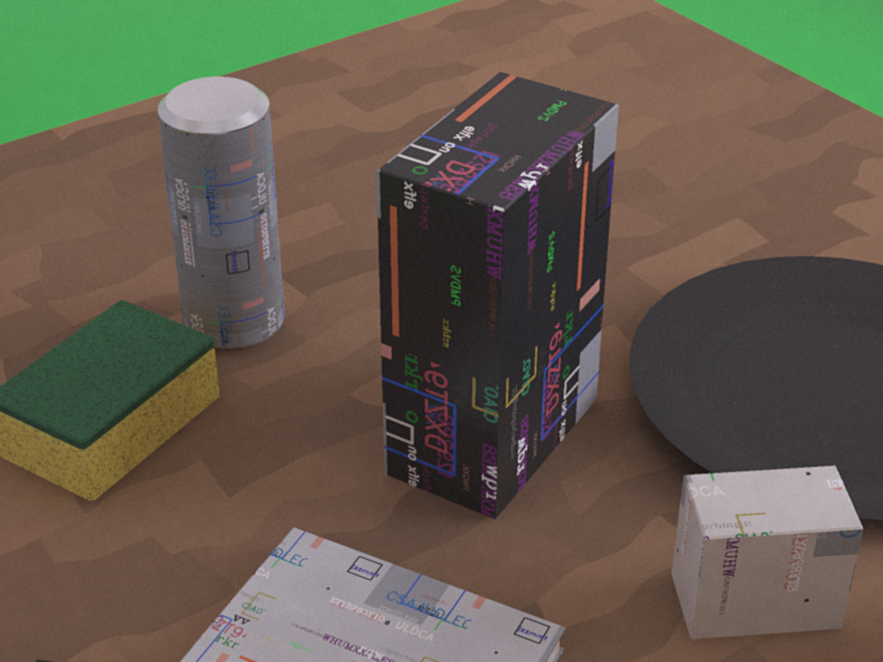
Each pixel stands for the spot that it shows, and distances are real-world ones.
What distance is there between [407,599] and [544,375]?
122 mm

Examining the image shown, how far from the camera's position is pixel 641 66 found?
107.7 cm

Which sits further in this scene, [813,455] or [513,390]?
[813,455]

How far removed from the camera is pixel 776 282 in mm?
849

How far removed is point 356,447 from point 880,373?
267 millimetres

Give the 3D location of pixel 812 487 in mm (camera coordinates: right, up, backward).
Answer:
(152, -64, -649)

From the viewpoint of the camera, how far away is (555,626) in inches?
25.53

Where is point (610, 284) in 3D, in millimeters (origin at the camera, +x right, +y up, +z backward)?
(93, 25, -868)

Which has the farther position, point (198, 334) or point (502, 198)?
point (198, 334)

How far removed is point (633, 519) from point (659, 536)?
0.60 inches

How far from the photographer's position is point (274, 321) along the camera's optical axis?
821 mm

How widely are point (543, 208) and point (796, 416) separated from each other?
0.199 m

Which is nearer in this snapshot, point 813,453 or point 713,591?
point 713,591

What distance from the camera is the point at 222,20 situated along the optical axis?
9.606ft

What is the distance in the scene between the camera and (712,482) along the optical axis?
65.2 centimetres

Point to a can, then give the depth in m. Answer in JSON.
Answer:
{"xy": [223, 209], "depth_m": 0.765}

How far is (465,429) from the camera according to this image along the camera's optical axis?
2.286ft

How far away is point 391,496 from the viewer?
731 millimetres

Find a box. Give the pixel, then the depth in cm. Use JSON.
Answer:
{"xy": [765, 552], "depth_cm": 63.3}
